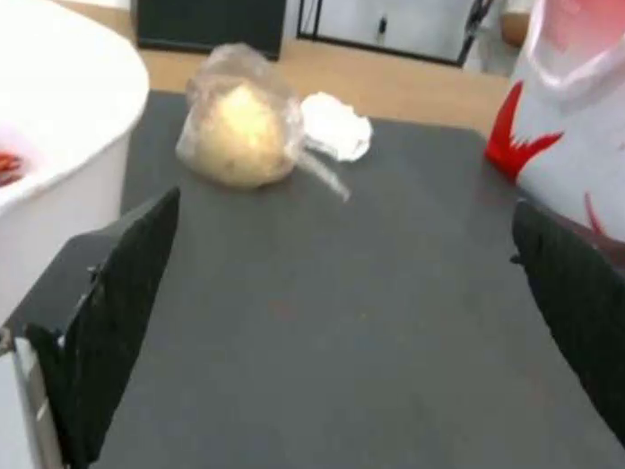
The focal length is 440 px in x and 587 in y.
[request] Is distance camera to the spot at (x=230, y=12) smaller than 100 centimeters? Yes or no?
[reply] Yes.
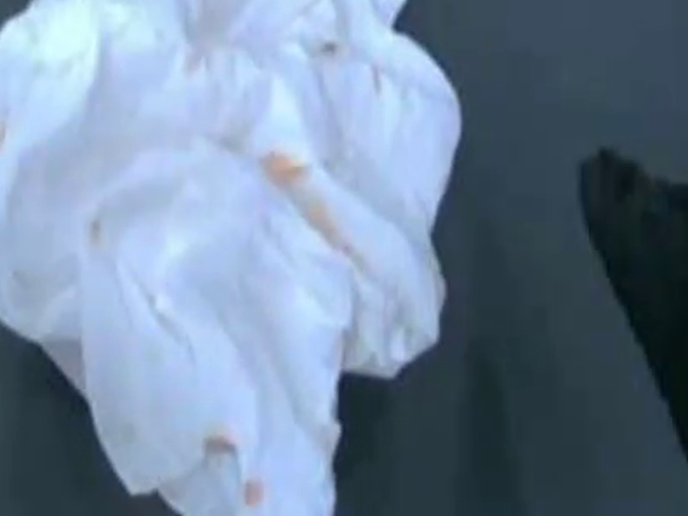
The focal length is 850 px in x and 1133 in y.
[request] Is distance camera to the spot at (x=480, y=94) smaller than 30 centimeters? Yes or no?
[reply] Yes.
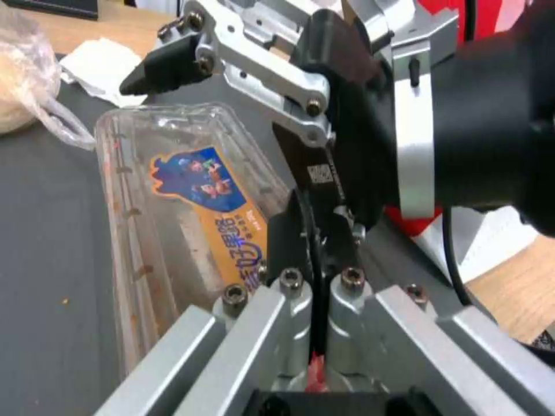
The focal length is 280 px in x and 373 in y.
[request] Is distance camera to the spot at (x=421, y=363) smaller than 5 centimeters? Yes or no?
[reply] No.
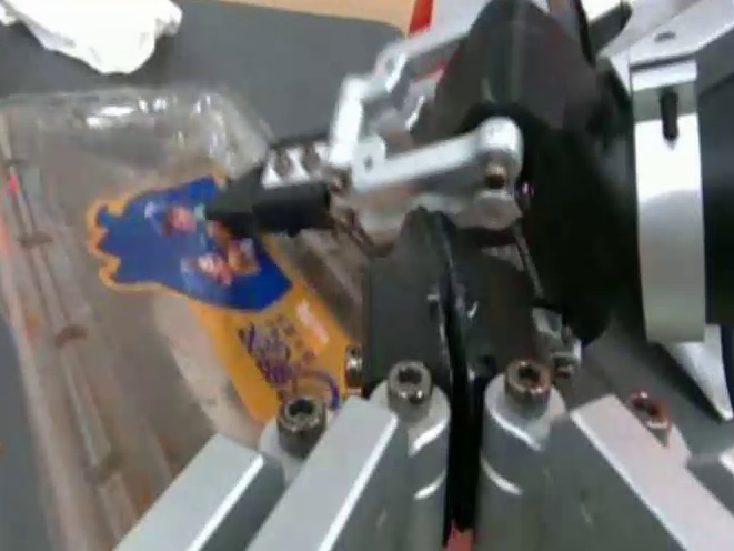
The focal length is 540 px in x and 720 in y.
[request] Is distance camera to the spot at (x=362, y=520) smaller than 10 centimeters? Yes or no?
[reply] Yes.
